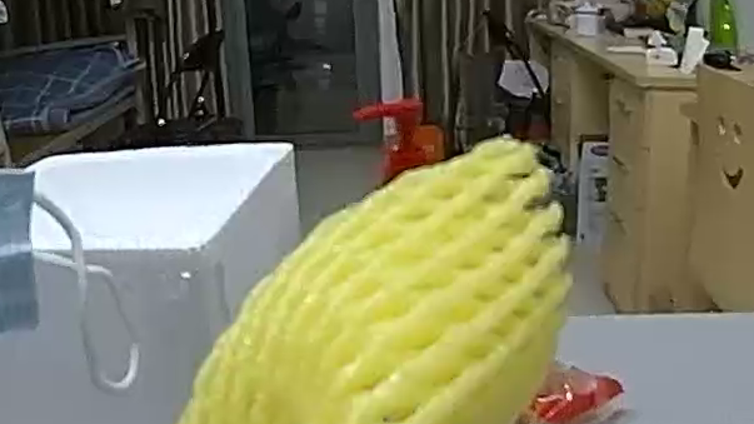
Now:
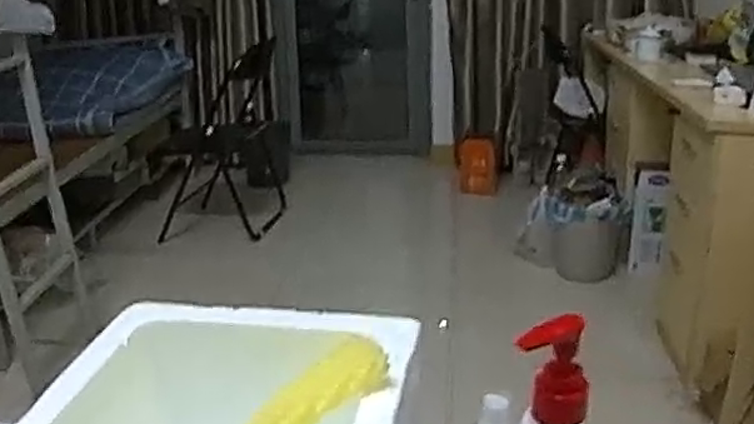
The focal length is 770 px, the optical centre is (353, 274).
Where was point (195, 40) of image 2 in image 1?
[147, 41]
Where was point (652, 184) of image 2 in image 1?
[594, 154]
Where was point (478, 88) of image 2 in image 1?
[425, 77]
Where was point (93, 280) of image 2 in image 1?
hidden
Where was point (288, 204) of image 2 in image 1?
hidden
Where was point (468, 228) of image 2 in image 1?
hidden
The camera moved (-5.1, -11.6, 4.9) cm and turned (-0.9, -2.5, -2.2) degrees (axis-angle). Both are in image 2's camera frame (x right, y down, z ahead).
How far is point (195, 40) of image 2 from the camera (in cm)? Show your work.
Match in image 1: (147, 41)
Lens distortion: too large to triangulate
Depth ≈ 371.0 cm
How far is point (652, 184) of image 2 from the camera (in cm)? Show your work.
Match in image 1: (594, 154)
Lens distortion: too large to triangulate
Depth ≈ 245.5 cm
